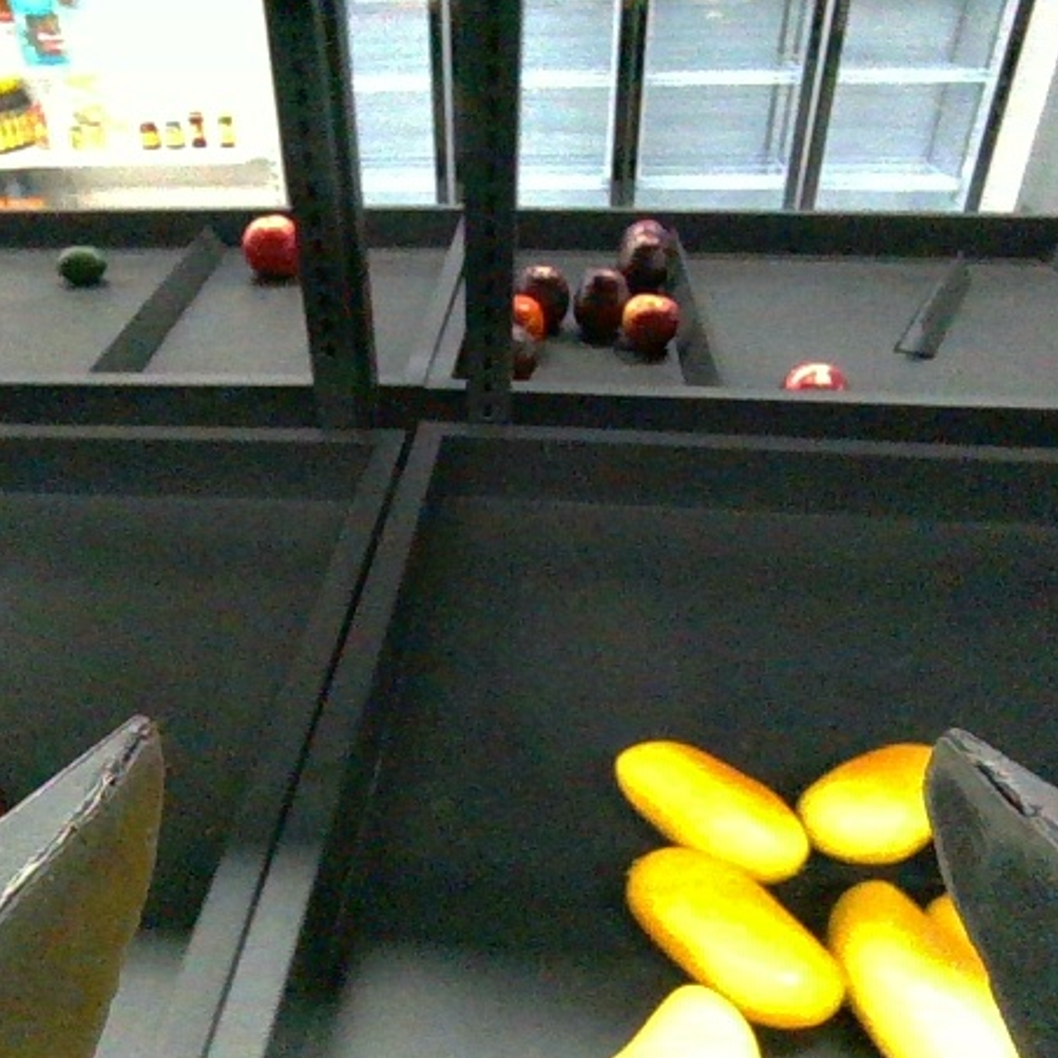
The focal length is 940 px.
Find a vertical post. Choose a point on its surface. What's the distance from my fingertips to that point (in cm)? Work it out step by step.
Where the fingertips would meet: pixel (539, 759), depth ≈ 10.0 cm
Vertical post: pixel (314, 188), depth ≈ 76.8 cm
Forward = object depth - fingertip depth = 76.8 - 10.0 = 66.8 cm
Right of the fingertips ≈ -13.3 cm
Down from the fingertips ≈ -32.1 cm
Straight-line distance = sqrt(forward^2 + right^2 + down^2) = sqrt(66.8^2 + (-13.3)^2 + (-32.1)^2) = 75.3 cm
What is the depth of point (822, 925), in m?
0.508
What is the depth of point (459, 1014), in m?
0.474
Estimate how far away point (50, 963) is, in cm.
7.7
